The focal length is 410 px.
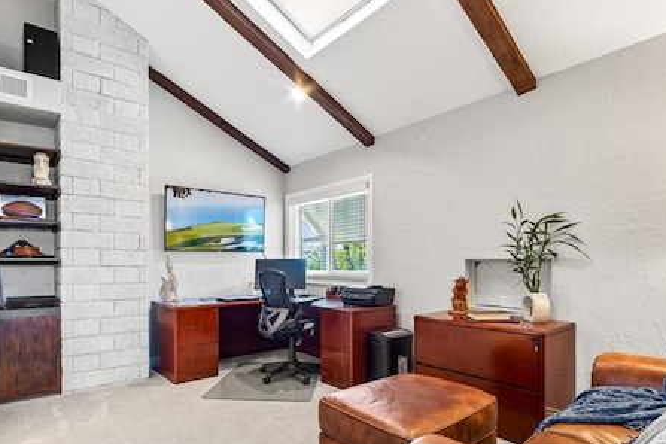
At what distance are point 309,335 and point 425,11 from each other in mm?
3157

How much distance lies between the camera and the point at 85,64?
3.55 meters

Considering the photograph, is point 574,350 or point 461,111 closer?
point 574,350

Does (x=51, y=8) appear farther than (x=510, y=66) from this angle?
Yes

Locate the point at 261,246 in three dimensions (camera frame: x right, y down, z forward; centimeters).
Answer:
(-87, 32, 493)

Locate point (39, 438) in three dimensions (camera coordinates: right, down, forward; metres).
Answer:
(-1.79, 1.33, 2.36)

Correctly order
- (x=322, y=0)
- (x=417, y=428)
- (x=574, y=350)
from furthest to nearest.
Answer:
(x=322, y=0) → (x=574, y=350) → (x=417, y=428)

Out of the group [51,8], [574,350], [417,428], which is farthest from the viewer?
[51,8]

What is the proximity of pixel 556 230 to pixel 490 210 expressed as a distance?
49cm

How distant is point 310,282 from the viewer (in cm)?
480

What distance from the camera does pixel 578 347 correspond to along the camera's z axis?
2554 millimetres

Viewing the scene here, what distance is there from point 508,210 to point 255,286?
2861mm

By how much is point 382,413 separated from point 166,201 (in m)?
3.39

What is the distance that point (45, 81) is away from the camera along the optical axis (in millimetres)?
3374

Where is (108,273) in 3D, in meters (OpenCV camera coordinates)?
(-1.95, 0.46, 3.47)

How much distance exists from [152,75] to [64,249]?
2022 mm

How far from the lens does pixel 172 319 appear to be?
3558 millimetres

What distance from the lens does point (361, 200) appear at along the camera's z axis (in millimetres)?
4308

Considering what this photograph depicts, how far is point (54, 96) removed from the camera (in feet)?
11.1

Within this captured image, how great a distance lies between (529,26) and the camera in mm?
2564

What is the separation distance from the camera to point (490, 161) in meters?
3.12

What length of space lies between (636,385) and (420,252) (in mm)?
1930

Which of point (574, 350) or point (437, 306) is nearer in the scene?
point (574, 350)
